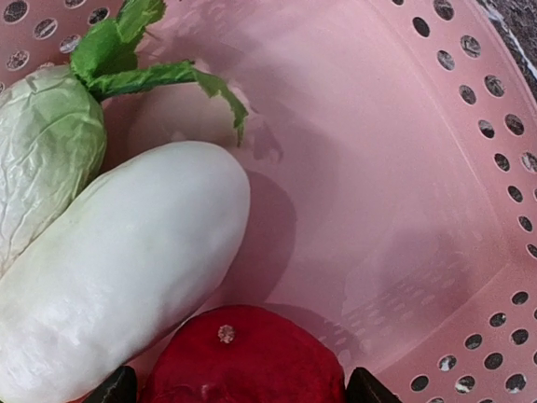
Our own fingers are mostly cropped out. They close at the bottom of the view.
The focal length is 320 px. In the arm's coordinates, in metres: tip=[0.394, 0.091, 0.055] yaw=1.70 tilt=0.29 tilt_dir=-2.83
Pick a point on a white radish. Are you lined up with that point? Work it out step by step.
White radish: pixel (141, 249)
Where the gripper would land: (242, 386)
Error right in the picture: about -0.025 m
Error up in the picture: about 0.048 m
Picture right, in the arm's axes = (cos(yaw), sin(yaw)) = (cos(1.70), sin(1.70)) = (-0.129, 0.992)
Picture up, in the arm's axes = (-sin(yaw), cos(yaw)) = (-0.992, -0.129)
Move = error right * picture right + error up * picture up = -0.025 * (-0.129, 0.992) + 0.048 * (-0.992, -0.129) = (-0.044, -0.031) m
Goal = tip + move = (0.394, 0.091) + (-0.044, -0.031) = (0.350, 0.060) m
Distance to move = sqrt((-0.044)^2 + (-0.031)^2) = 0.054 m
Lined up (within 0.02 m)? 0.054 >= 0.02, so no
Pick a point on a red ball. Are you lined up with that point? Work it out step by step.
Red ball: pixel (242, 378)
Where the gripper would land: (242, 386)
Error right in the picture: about 0.002 m
Error up in the picture: about 0.014 m
Picture right, in the arm's axes = (cos(yaw), sin(yaw)) = (cos(1.70), sin(1.70)) = (-0.129, 0.992)
Picture up, in the arm's axes = (-sin(yaw), cos(yaw)) = (-0.992, -0.129)
Move = error right * picture right + error up * picture up = 0.002 * (-0.129, 0.992) + 0.014 * (-0.992, -0.129) = (-0.014, 0.000) m
Goal = tip + move = (0.394, 0.091) + (-0.014, 0.000) = (0.380, 0.091) m
Distance to move = sqrt((-0.014)^2 + 0.000^2) = 0.014 m
Lined up (within 0.02 m)? 0.014 < 0.02, so yes
